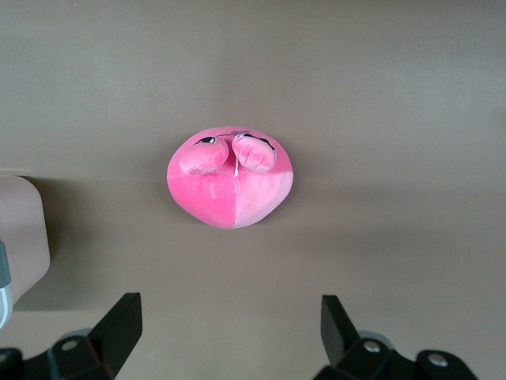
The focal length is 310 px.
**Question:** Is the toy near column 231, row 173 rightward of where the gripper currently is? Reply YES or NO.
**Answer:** NO

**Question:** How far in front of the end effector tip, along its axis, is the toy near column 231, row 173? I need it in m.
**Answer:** About 0.233 metres

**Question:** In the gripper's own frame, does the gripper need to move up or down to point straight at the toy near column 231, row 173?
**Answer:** Up

